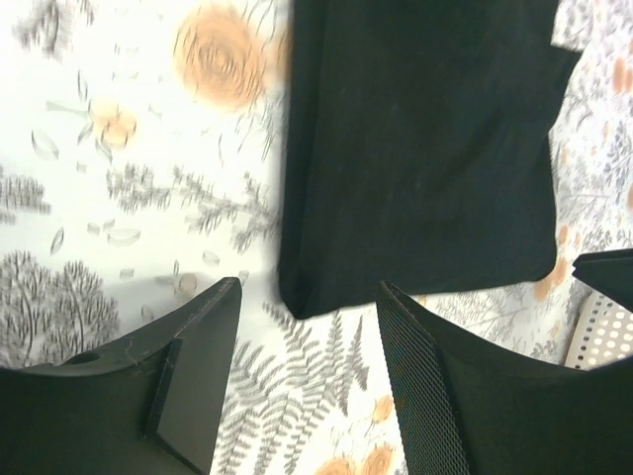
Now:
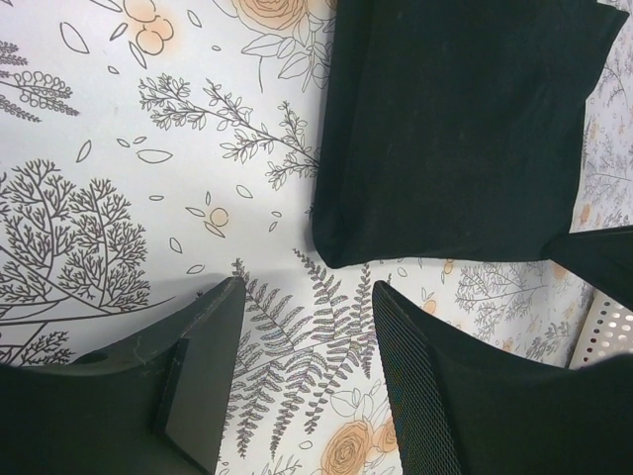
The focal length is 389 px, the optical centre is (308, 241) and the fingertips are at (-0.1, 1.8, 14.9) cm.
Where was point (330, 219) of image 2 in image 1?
[293, 276]
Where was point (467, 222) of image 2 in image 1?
[430, 266]
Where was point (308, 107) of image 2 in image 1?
[268, 173]
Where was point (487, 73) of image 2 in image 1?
[444, 122]
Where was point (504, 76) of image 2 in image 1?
[463, 122]
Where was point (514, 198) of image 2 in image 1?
[483, 232]
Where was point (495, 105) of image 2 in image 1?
[455, 149]
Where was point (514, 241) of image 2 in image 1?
[487, 272]
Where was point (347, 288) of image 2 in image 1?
[318, 334]
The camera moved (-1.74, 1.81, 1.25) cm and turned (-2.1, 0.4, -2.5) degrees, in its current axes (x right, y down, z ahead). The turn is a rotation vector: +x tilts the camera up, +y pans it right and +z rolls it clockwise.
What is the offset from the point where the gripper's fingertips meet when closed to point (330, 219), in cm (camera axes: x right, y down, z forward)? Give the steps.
Match in image 1: (293, 276)
Lens distortion: small
Without the rotation = (293, 276) rotated by (2.1, -0.4, 2.5) degrees = (289, 261)
Disparity in y = 261 - 219 = 42 px
Pixels from centre = 261 - 241 = 20 px
Depth = (focal length * move down - pixels from centre * move ahead) / disparity = (389 * 1.81 - 20 * 1.25) / 42 = (704.09 - 25) / 42 = 679.09 / 42 = 16.2 cm
Right of the camera = (x - centre x) * depth / focal length = (330 - 308) * 16.2 / 389 = 0.9 cm
Down from the camera = (y - centre y) * depth / focal length = (219 - 241) * 16.2 / 389 = -0.9 cm
From the fingertips = (right, down, depth) - fingertips = (0.9, -0.9, 16.2) - (-0.1, 1.8, 14.9) = (1.0, -2.7, 1.3) cm
Between the fingers? no
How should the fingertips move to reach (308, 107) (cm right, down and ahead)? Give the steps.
Match in image 1: (268, 173)
Lens distortion: small
Without the rotation = (268, 173) rotated by (2.1, -0.4, 2.5) degrees = (268, 156)
Disparity in y = 156 - 107 = 49 px
Pixels from centre = 156 - 241 = -85 px
Depth = (focal length * move down - pixels from centre * move ahead) / disparity = (389 * 1.81 - (-85) * 1.25) / 49 = (704.09 - (-106.25)) / 49 = 810.34 / 49 = 16.5 cm
Right of the camera = (x - centre x) * depth / focal length = (308 - 308) * 16.5 / 389 = 0.0 cm
Down from the camera = (y - centre y) * depth / focal length = (107 - 241) * 16.5 / 389 = -5.7 cm
From the fingertips = (right, down, depth) - fingertips = (0.0, -5.7, 16.5) - (-0.1, 1.8, 14.9) = (0.1, -7.5, 1.6) cm
Between the fingers? no
